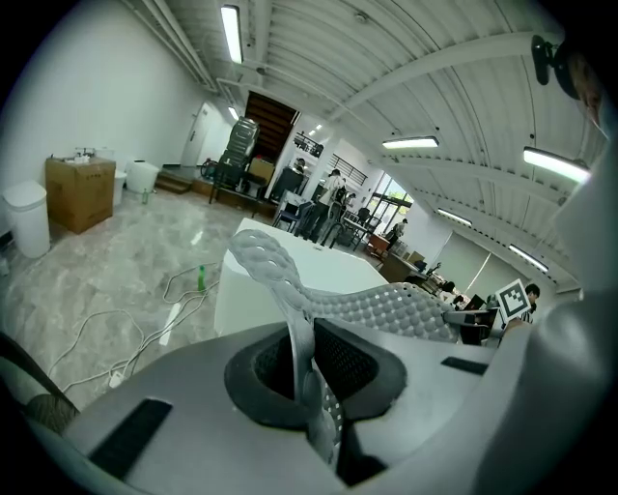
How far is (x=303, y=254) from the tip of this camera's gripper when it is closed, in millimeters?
986

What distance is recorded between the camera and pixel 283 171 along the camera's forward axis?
3211mm

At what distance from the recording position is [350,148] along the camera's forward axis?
4.348 m

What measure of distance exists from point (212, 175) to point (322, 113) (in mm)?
2999

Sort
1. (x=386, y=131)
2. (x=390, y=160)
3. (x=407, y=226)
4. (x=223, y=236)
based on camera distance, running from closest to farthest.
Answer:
1. (x=223, y=236)
2. (x=386, y=131)
3. (x=390, y=160)
4. (x=407, y=226)

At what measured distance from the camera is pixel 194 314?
76.4cm

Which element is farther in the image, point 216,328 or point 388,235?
point 388,235

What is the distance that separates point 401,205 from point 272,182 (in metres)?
4.285

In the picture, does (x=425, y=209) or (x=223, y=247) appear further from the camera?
(x=425, y=209)

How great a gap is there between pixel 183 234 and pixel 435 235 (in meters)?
6.490

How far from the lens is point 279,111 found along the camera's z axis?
8.933ft

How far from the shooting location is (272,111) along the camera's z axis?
2.726 meters

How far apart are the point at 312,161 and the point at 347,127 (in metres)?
1.518

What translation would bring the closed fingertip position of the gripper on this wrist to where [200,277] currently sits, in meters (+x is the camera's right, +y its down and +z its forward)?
(-0.808, 0.186, 0.787)

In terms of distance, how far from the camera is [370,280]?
3.915ft

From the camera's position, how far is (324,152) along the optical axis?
9.766 feet

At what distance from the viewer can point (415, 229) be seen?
4.727 meters

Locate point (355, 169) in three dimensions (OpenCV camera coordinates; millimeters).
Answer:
(1586, -2632, 4610)

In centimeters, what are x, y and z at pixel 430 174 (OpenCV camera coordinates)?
(281.9, -166.3, 264.1)

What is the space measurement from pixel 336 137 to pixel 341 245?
2.829 metres

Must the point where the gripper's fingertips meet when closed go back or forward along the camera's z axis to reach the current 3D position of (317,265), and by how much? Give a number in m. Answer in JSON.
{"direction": "forward", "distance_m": 0.916}

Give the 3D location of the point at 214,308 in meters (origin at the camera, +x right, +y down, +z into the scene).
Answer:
(-0.689, 0.461, 0.889)

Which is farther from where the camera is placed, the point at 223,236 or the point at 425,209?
the point at 425,209

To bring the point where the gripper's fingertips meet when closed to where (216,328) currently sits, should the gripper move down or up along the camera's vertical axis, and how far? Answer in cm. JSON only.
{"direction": "down", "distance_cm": 46.8}

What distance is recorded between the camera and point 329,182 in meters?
2.744

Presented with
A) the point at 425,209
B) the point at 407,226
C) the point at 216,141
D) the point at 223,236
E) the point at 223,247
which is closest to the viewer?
the point at 223,247

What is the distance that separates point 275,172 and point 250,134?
1.025 m
